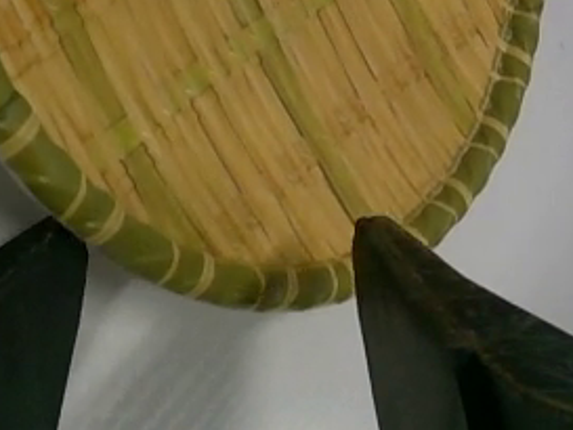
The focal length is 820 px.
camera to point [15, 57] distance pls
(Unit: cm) The depth is 12.2 centimetres.
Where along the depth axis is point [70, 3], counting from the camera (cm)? Maybe 13.2 centimetres.
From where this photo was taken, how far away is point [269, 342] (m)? 0.187 metres, roughly.
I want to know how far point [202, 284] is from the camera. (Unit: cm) 14.7 centimetres, roughly.
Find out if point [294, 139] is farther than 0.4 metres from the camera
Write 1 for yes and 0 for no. 0
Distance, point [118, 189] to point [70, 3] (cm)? approx 3.2 centimetres
